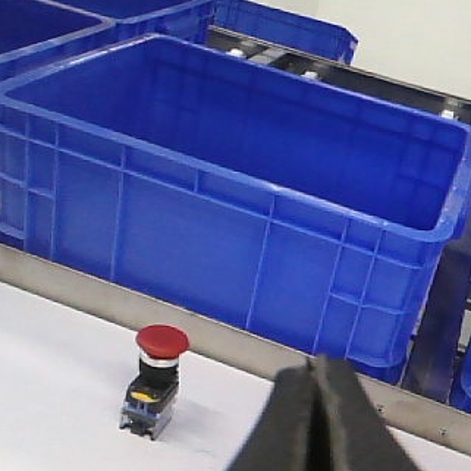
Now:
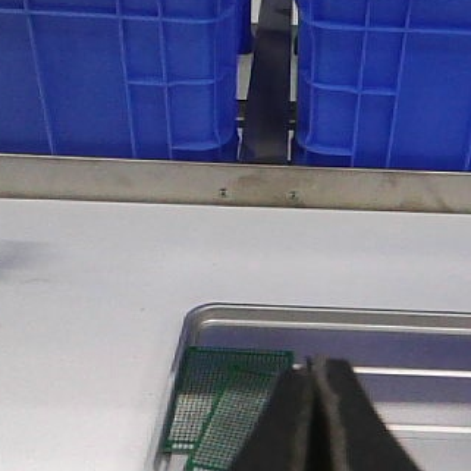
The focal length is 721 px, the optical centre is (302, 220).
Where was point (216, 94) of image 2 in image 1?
[400, 323]
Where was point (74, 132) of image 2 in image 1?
[269, 317]
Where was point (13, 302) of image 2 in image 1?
[185, 470]
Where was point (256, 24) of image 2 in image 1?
hidden
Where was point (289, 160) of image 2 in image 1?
[448, 398]
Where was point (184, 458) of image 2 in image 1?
out of view
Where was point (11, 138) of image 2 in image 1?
[217, 306]
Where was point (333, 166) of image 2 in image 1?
out of view
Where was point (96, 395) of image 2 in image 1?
out of view
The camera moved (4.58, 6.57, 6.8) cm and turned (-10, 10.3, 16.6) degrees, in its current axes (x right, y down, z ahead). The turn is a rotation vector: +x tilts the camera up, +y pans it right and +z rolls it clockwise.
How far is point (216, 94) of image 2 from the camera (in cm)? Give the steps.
Match in image 1: (400, 323)
Lens distortion: small
Corrected for the turn = (400, 323) rotated by (10, -10.3, -16.6) degrees = (278, 184)
Parallax in y = 184 - 94 = 90 px
Pixels from centre = 184 - 220 = -36 px
Depth = (focal length * move down - pixels from centre * move ahead) / parallax = (721 * 6.57 - (-36) * 6.8) / 90 = (4736.97 - (-244.8)) / 90 = 4981.77 / 90 = 55.4 cm
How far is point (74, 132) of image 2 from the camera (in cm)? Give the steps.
Match in image 1: (269, 317)
Lens distortion: small
Corrected for the turn = (269, 317) rotated by (10, -10.3, -16.6) degrees = (151, 217)
Parallax in y = 217 - 132 = 85 px
Pixels from centre = 217 - 220 = -3 px
Depth = (focal length * move down - pixels from centre * move ahead) / parallax = (721 * 6.57 - (-3) * 6.8) / 85 = (4736.97 - (-20.4)) / 85 = 4757.37 / 85 = 56.0 cm
